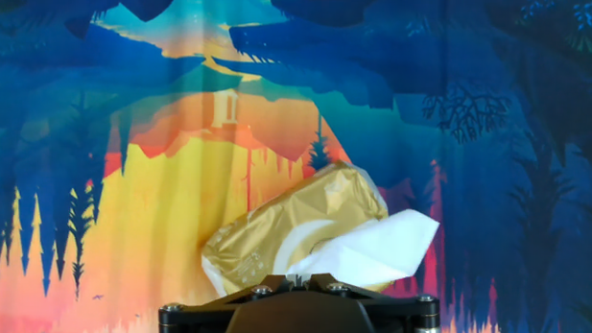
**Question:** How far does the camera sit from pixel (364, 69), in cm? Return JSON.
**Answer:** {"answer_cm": 35.8}

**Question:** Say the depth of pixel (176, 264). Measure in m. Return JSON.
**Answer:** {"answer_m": 0.346}

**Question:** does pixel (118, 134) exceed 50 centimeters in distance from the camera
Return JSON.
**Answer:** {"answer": false}

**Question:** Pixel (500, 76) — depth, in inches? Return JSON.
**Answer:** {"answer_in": 14.3}

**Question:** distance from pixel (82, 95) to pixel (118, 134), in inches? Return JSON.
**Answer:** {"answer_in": 1.6}

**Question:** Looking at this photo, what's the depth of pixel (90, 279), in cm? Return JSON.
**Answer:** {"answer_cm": 34.6}

